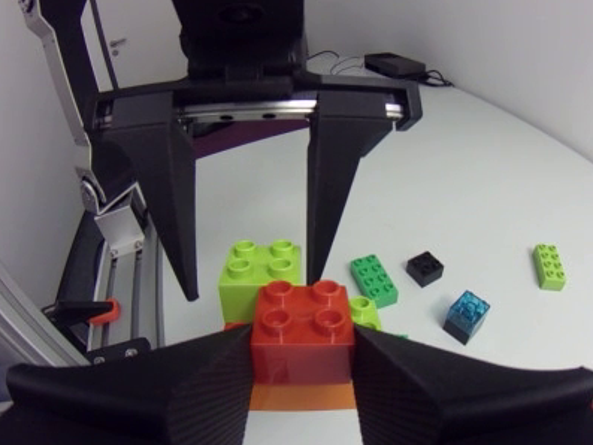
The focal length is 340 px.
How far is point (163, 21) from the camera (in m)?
2.041
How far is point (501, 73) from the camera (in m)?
0.741
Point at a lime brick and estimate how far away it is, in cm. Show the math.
Location: (259, 265)
Endpoints: (218, 280), (300, 280)
Size in pixels = 300 − 218 = 82 px
Physical size ≈ 3.2 cm
Depth = focal length × physical size / size in pixels = 340 × 3.2 / 82 = 13.3 cm
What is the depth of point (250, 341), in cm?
9.8
